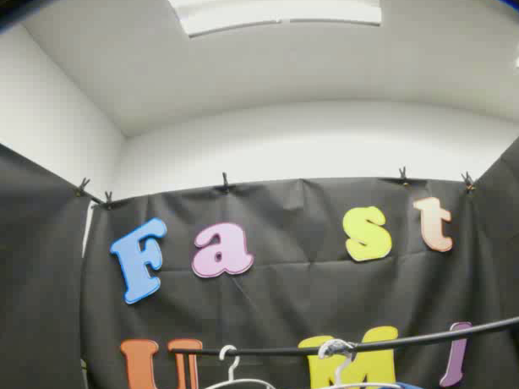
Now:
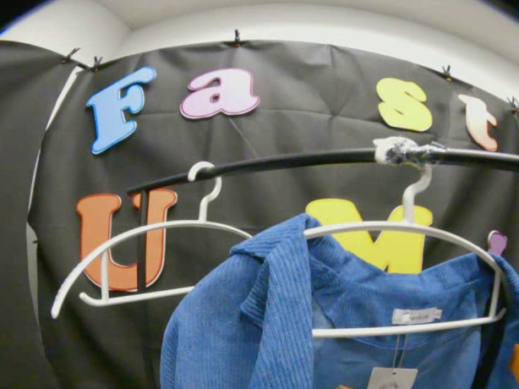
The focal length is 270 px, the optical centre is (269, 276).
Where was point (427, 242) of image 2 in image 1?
[396, 351]
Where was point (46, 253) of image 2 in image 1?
[98, 377]
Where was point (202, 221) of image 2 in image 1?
[231, 380]
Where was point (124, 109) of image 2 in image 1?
[146, 264]
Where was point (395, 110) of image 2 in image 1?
[359, 243]
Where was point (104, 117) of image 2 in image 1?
[130, 268]
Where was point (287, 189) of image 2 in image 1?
[281, 331]
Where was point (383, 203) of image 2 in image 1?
[358, 328]
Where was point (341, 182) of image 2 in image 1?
[322, 321]
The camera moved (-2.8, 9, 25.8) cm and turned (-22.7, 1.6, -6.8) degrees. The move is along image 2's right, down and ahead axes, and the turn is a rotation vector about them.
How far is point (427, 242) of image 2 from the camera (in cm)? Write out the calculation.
In image 1: (396, 351)
Lens distortion: too large to triangulate
Estimated depth ≈ 61.1 cm
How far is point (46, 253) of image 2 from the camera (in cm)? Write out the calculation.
In image 1: (98, 377)
Lens distortion: too large to triangulate
Estimated depth ≈ 56.7 cm
